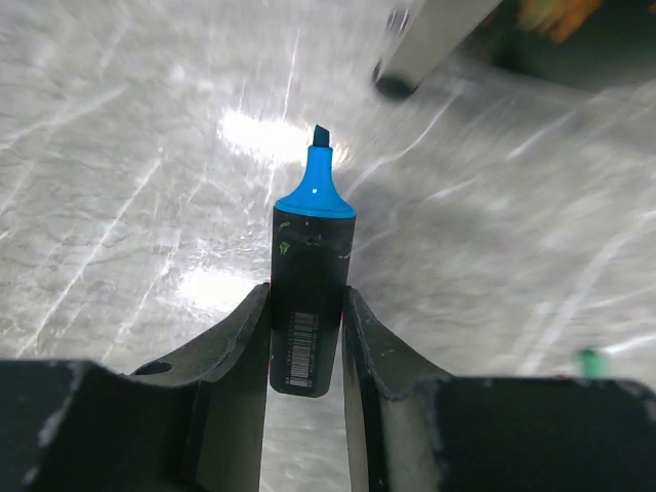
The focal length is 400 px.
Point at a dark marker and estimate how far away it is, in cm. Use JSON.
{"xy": [311, 306], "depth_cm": 13.8}
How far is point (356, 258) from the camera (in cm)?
22.0
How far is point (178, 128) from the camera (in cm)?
20.8
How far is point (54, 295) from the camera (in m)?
0.220
